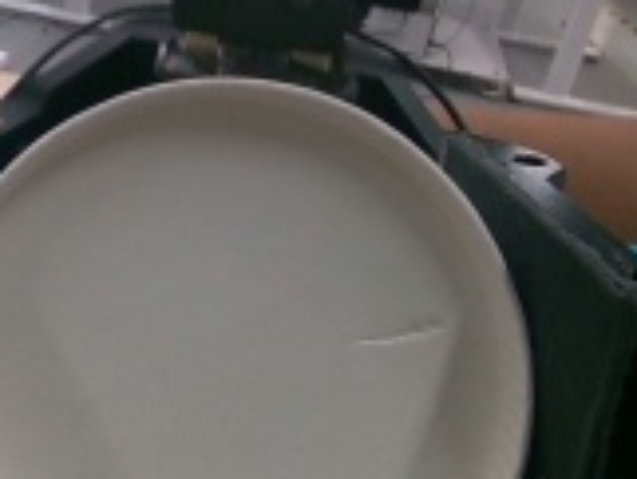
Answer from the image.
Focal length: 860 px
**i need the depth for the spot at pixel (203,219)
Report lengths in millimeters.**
88 mm

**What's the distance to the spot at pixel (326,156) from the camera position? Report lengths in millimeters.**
90 mm

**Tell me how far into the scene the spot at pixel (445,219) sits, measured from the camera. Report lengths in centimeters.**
9 cm

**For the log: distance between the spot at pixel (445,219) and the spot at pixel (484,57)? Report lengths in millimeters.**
3191 mm

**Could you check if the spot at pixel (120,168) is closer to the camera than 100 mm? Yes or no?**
yes

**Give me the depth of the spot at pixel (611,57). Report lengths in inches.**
145 in

